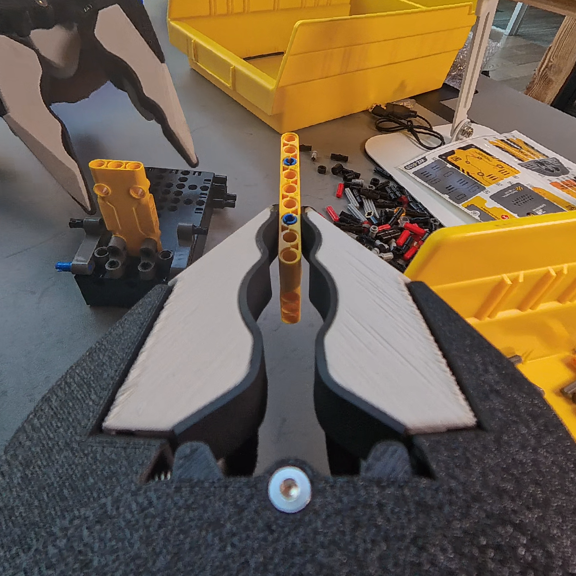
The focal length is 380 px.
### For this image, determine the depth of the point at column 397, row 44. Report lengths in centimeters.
34.7

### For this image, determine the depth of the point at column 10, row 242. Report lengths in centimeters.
23.6

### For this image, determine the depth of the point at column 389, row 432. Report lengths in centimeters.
6.7

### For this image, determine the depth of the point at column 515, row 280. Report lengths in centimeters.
15.1

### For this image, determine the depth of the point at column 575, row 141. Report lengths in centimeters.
40.7

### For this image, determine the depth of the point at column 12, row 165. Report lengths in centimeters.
28.4

